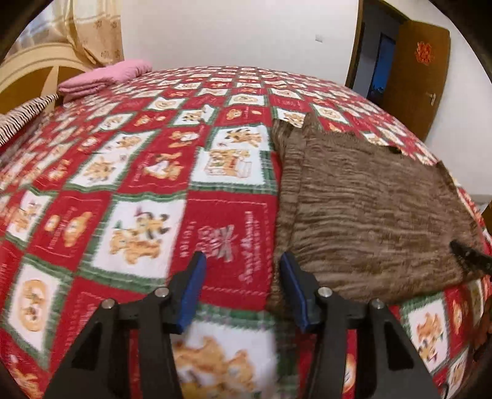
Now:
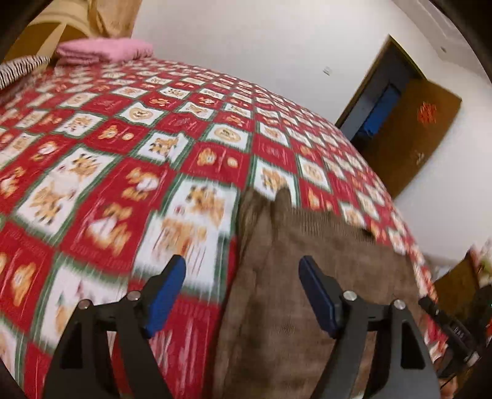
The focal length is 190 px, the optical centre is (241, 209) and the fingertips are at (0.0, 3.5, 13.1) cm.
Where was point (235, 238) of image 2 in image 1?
[274, 151]
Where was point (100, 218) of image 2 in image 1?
[154, 163]
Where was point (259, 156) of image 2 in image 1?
[278, 106]
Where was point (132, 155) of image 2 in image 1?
[170, 126]
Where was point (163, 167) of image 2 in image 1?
[199, 125]
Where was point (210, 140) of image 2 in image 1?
[233, 104]
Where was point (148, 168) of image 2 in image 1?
[186, 129]
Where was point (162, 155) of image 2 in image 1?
[195, 120]
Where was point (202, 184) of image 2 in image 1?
[236, 128]
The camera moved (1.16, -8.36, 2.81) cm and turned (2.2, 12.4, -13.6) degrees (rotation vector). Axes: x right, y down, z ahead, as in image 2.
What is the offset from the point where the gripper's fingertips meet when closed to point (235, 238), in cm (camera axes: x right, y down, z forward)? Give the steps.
Match in image 1: (274, 151)
Lens distortion: small
Without the rotation = (274, 151) rotated by (-2.2, -12.4, 13.6) degrees = (244, 164)
Shift in y = 164 − 238 = -74 px
Pixels from centre = 164 − 209 = -45 px
Depth = (focal length × move down − pixels from centre × move ahead) ÷ shift = (190 × (-8.36) − (-45) × 2.81) ÷ (-74) = (-1588.4 − (-126.45)) ÷ (-74) = -1461.95 ÷ (-74) = 19.8 cm
Right of the camera = (x − centre x) × depth ÷ focal length = (235 − 241) × 19.8 ÷ 190 = -0.6 cm
Down from the camera = (y − centre y) × depth ÷ focal length = (238 − 209) × 19.8 ÷ 190 = 3.0 cm
From the fingertips = (right, down, depth) − fingertips = (-0.6, 3.0, 19.8) − (0.0, 3.5, 13.1) = (-0.6, -0.5, 6.7) cm
Between the fingers? no
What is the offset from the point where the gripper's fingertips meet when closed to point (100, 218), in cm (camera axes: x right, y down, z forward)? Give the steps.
Match in image 1: (154, 163)
Lens distortion: too large to triangulate
Depth by eye ≈ 14.7 cm
Right of the camera ≈ -13.7 cm
Down from the camera ≈ 1.0 cm
From the fingertips = (right, down, depth) − fingertips = (-13.7, 1.0, 14.7) − (0.0, 3.5, 13.1) = (-13.7, -2.5, 1.6) cm
Between the fingers? no
